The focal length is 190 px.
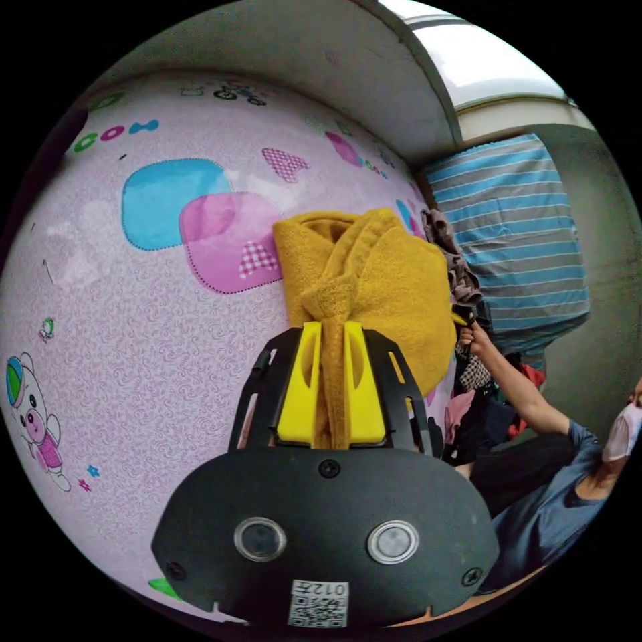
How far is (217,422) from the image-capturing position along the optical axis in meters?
0.169

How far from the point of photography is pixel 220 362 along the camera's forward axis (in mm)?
182

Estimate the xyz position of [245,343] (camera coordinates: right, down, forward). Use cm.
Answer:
(-8.8, 1.8, 20.3)

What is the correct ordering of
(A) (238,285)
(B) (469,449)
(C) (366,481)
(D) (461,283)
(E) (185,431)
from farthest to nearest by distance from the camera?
(D) (461,283)
(B) (469,449)
(A) (238,285)
(E) (185,431)
(C) (366,481)

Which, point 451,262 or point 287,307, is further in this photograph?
point 451,262

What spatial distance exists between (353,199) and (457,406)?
971mm

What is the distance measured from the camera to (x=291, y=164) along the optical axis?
0.277 m

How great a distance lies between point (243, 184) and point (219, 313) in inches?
7.67

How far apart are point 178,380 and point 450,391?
104.8 cm

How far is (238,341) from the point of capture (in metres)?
0.198

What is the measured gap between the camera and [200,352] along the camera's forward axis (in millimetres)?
169

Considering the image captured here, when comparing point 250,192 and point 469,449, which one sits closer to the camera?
point 250,192

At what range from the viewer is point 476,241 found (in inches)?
35.90

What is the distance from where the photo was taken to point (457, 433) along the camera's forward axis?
2.245 ft

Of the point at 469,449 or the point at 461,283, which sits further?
the point at 461,283

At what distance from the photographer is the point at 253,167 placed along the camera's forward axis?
0.224 metres

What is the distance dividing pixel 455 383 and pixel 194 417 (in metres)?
1.124

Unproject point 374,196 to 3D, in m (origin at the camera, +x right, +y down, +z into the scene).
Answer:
(0.158, -0.398, 0.482)

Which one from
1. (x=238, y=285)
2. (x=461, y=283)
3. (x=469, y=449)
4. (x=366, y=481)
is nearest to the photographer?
(x=366, y=481)

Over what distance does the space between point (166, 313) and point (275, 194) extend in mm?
232

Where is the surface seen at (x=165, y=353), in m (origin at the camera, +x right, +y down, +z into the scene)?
(-0.155, 0.026, 0.146)

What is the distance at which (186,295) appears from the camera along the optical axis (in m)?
0.165

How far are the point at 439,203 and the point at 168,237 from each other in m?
1.479
